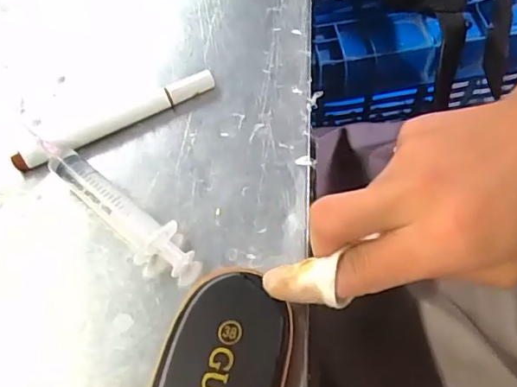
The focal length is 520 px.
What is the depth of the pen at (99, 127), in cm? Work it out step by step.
Edges: (11, 161), (211, 73)
Physical size across the line of sight ≈ 13.5 cm
Size in the image = √((211 - 11)² + (161 - 73)²) = 219 px
Distance = focal length × physical size / size in the image = 520 × 13.5 / 219 = 32.1 cm
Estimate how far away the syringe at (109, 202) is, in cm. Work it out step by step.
Edges: (38, 136), (182, 286)
Physical size across the line of sight ≈ 11.4 cm
Size in the image = √((182 - 38)² + (286 - 136)²) = 208 px
Distance = focal length × physical size / size in the image = 520 × 11.4 / 208 = 28.5 cm
